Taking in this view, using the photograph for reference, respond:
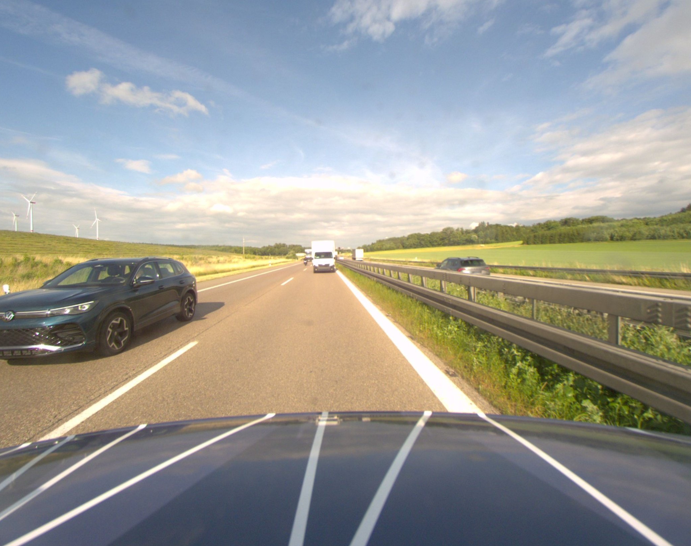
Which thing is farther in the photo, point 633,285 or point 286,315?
point 633,285

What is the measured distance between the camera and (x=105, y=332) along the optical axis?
15.1ft

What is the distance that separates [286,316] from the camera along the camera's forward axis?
28.4 ft

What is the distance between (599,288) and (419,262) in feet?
122

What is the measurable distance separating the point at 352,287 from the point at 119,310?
1186cm

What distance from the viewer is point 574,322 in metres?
3.07

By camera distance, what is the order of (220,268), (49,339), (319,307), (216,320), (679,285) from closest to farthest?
(49,339), (216,320), (319,307), (679,285), (220,268)

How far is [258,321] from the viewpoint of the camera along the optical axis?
7.93m

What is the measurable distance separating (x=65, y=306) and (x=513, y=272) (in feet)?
43.7

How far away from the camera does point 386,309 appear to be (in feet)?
29.8

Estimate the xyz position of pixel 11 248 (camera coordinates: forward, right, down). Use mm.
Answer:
(38657, -46131, -3347)

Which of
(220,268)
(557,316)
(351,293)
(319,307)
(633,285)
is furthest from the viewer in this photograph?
(220,268)

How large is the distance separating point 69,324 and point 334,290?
11072 mm

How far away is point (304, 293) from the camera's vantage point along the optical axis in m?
13.8

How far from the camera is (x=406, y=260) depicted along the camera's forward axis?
5954 cm

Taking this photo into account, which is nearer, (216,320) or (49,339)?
(49,339)

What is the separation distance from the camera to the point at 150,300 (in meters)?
5.83

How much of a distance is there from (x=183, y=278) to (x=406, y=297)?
590 cm

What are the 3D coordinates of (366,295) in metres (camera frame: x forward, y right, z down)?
(12.56, 0.80, 0.89)

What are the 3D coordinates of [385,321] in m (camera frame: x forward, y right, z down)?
(7.79, 0.95, 1.21)

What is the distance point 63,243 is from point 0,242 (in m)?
13.8

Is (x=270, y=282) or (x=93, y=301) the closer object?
(x=93, y=301)

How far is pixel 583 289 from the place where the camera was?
15.4 m
